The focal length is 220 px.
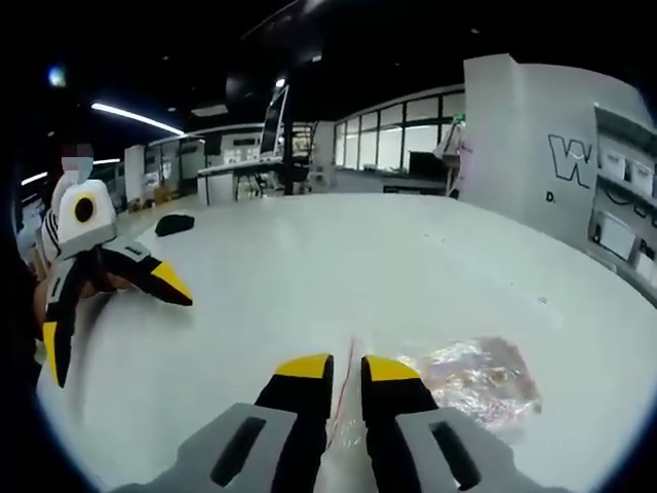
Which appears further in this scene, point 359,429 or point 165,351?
point 165,351

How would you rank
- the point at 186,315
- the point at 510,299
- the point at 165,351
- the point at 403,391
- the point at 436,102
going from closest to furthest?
the point at 403,391 < the point at 165,351 < the point at 186,315 < the point at 510,299 < the point at 436,102

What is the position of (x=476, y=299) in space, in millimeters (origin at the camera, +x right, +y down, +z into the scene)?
(151, 49, 198)

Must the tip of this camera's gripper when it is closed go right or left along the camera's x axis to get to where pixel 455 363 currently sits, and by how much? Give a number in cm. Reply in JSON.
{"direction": "right", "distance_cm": 7.3}

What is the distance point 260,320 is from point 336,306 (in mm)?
69

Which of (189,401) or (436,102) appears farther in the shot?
(436,102)

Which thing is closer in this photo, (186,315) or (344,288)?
(186,315)

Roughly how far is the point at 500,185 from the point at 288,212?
8.156 ft

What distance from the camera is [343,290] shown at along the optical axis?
217 millimetres

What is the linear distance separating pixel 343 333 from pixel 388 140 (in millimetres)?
4891

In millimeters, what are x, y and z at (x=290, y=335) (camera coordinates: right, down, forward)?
(-38, 63, 157)

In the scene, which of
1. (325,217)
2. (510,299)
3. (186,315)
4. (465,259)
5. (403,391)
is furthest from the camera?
(325,217)

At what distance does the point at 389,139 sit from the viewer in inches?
163.73

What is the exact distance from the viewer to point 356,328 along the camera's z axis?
0.17 metres

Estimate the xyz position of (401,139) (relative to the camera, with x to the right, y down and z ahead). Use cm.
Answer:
(130.9, -239.3, 388.7)

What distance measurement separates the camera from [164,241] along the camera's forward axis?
0.33m

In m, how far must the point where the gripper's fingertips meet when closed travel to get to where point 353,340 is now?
0.03

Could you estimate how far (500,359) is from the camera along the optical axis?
3.99 inches

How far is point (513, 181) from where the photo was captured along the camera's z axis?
1.69 m

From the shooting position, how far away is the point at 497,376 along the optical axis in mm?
91

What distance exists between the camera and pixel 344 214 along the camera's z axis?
50.1cm

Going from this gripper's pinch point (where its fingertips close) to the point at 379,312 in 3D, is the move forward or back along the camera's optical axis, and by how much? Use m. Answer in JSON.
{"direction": "forward", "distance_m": 0.058}

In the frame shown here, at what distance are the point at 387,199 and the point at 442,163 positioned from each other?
8.470ft

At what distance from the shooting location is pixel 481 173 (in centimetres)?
207.5

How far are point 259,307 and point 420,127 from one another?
14.544 feet

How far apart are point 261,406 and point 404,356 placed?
0.11 m

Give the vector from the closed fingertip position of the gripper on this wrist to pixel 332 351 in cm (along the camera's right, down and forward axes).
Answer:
(-1.6, 1.5, 1.7)
